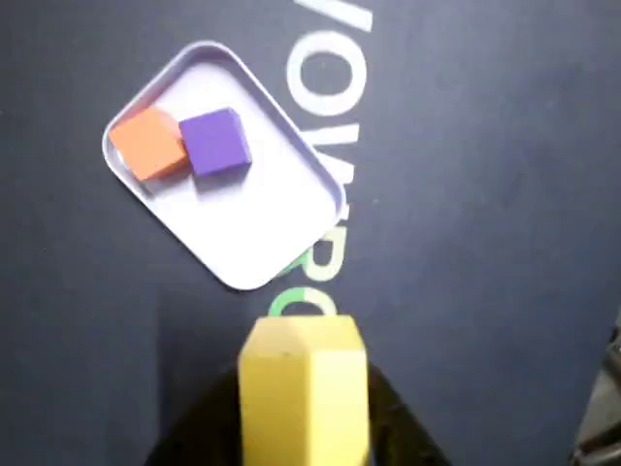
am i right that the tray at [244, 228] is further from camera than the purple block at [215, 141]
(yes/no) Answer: yes
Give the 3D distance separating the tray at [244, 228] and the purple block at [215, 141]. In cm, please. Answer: The tray at [244, 228] and the purple block at [215, 141] are 5.2 centimetres apart.
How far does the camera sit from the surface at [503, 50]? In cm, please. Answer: The surface at [503, 50] is at a depth of 17.9 centimetres.
